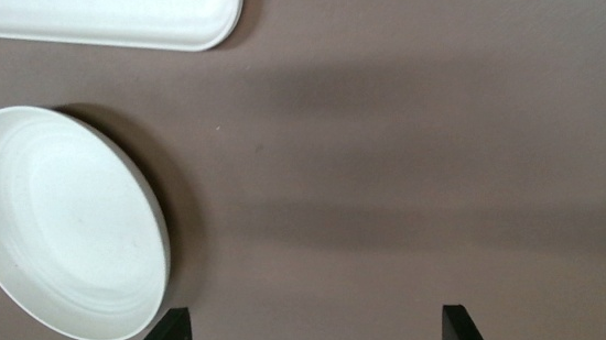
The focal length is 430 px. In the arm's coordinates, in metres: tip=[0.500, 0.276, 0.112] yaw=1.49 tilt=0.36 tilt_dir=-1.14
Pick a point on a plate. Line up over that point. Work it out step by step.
Plate: pixel (67, 223)
Spot straight below the gripper: (381, 205)
Offset right in the picture ≈ -0.265 m
Offset up in the picture ≈ -0.046 m
Picture right, in the arm's axes = (cos(yaw), sin(yaw)) = (cos(1.49), sin(1.49)) = (0.081, 0.997)
Picture up, in the arm's axes = (-sin(yaw), cos(yaw)) = (-0.997, 0.081)
Move = offset right · picture right + offset up · picture up = -0.265 · (0.081, 0.997) + (-0.046) · (-0.997, 0.081) = (0.024, -0.268) m
Goal = tip + move = (0.500, 0.276) + (0.024, -0.268) = (0.524, 0.008) m
Distance to move = √(0.024² + (-0.268)²) = 0.269 m
Already lined up (within 0.02 m)? 0.269 ≥ 0.02, so no
